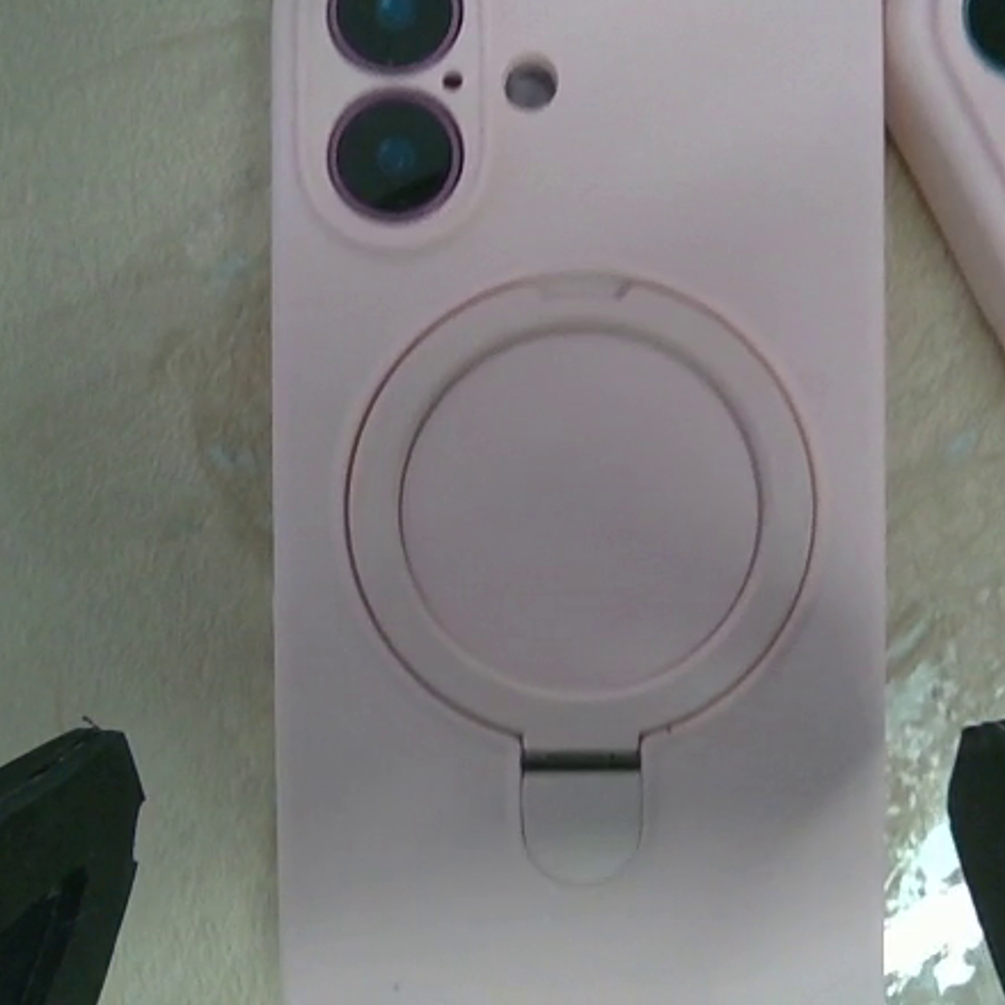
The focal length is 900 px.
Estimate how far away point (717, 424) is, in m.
0.109
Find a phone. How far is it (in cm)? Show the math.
Position in the image: (580, 136)
Opposite edges: (273, 455), (880, 455)
Apparent size = 880 - 273 = 607 px
Physical size: about 7.4 cm
Depth = focal length * physical size / apparent size = 900 * 7.4 / 607 = 11.0 cm
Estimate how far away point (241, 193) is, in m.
0.119
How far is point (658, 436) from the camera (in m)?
0.109
